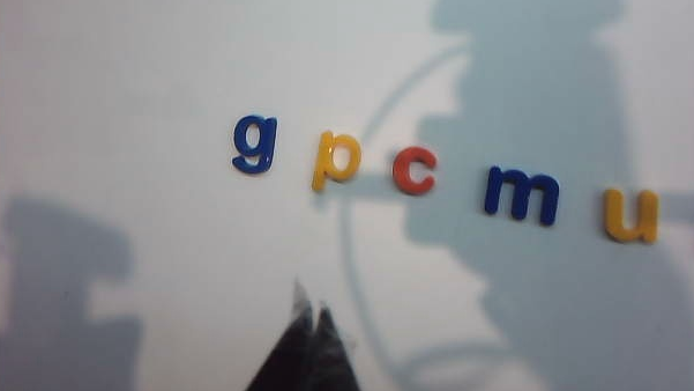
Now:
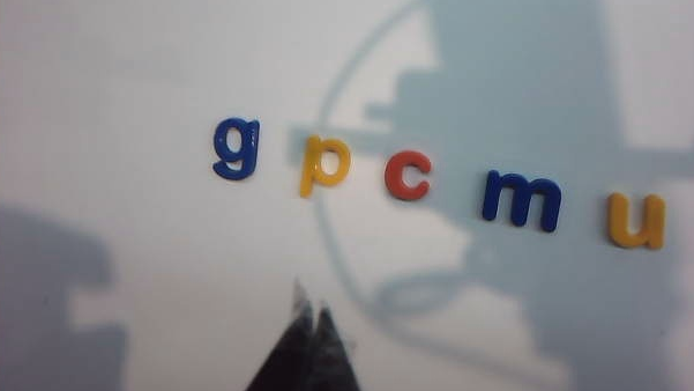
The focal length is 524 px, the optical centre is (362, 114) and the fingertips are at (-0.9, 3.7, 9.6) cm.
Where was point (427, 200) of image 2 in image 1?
[432, 194]
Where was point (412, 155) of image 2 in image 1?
[419, 151]
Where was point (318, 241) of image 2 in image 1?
[327, 233]
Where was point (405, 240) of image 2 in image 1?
[411, 232]
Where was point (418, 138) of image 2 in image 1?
[427, 138]
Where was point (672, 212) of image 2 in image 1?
[665, 207]
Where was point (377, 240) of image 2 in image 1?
[383, 232]
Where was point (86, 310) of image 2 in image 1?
[104, 300]
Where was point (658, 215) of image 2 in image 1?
[652, 210]
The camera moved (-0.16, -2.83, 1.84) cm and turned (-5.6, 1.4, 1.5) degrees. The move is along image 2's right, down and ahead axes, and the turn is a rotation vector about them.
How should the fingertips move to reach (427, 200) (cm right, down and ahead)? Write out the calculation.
In image 1: (432, 194)
Lens distortion: small
Without the rotation = (432, 194) rotated by (5.6, -1.4, -1.5) degrees = (420, 140)
Parallax in y = 140 - 200 = -60 px
Pixels from centre = 140 - 114 = 26 px
Depth = (focal length * move down - pixels from centre * move ahead) / parallax = (524 * (-2.83) - 26 * 1.84) / (-60) = (-1482.92 - 47.84) / (-60) = -1530.76 / (-60) = 25.5 cm
Right of the camera = (x - centre x) * depth / focal length = (427 - 362) * 25.5 / 524 = 3.2 cm
Down from the camera = (y - centre y) * depth / focal length = (200 - 114) * 25.5 / 524 = 4.2 cm
From the fingertips = (right, down, depth) - fingertips = (3.2, 4.2, 25.5) - (-0.9, 3.7, 9.6) = (4.1, 0.5, 15.9) cm
Would closing now pinch that exact spot? no
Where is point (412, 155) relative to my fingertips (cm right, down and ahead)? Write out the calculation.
In image 1: (419, 151)
Lens distortion: small
Without the rotation = (419, 151) rotated by (5.6, -1.4, -1.5) degrees = (406, 98)
Parallax in y = 98 - 155 = -57 px
Pixels from centre = 98 - 114 = -16 px
Depth = (focal length * move down - pixels from centre * move ahead) / parallax = (524 * (-2.83) - (-16) * 1.84) / (-57) = (-1482.92 - (-29.44)) / (-57) = -1453.48 / (-57) = 25.5 cm
Right of the camera = (x - centre x) * depth / focal length = (412 - 362) * 25.5 / 524 = 2.4 cm
Down from the camera = (y - centre y) * depth / focal length = (155 - 114) * 25.5 / 524 = 2.0 cm
From the fingertips = (right, down, depth) - fingertips = (2.4, 2.0, 25.5) - (-0.9, 3.7, 9.6) = (3.3, -1.7, 15.9) cm
Would closing now pinch that exact spot? no
